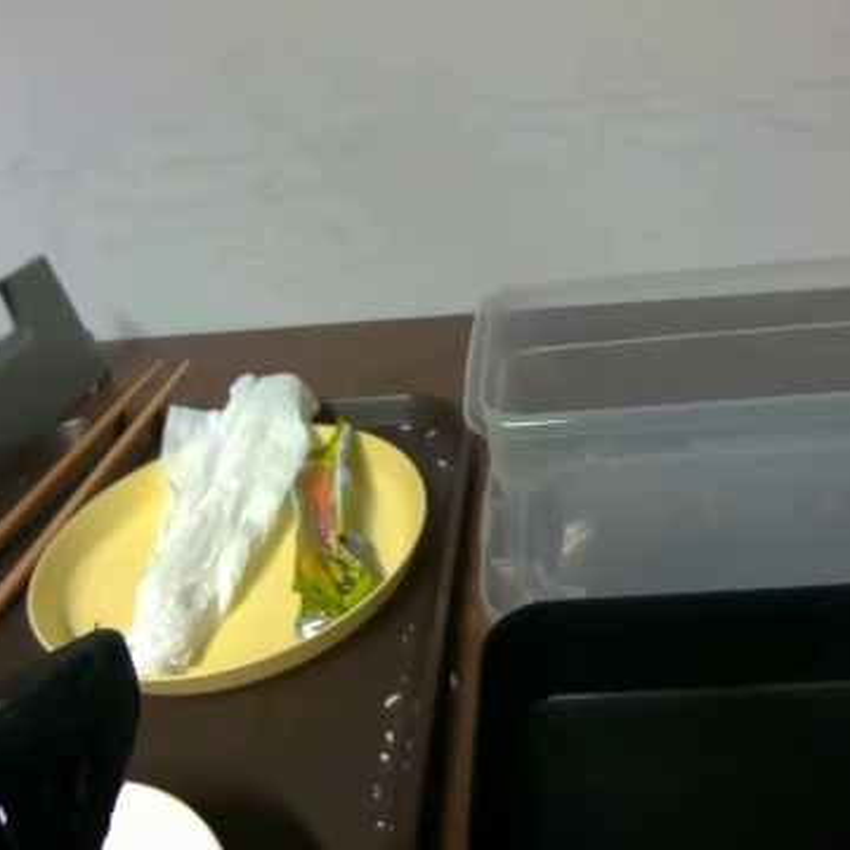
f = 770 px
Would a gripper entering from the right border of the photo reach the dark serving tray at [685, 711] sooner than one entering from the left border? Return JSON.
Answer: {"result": "yes"}
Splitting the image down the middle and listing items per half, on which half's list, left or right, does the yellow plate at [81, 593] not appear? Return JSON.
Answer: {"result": "right"}
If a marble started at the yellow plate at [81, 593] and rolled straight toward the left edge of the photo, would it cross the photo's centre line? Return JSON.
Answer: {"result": "no"}
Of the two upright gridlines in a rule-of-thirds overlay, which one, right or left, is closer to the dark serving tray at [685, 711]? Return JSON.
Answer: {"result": "right"}
